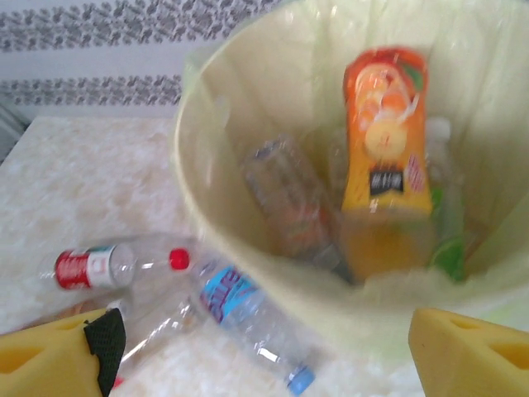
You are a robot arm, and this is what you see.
> The gripper needs to line up with the orange-labelled bottle near (384, 158); what side-to-side move does that take (cm)? Just the number. Count left as positive.
-8.4
> i need the depth for the orange-labelled bottle near (384, 158)
Report lengths in cm. Just the number.
22.8
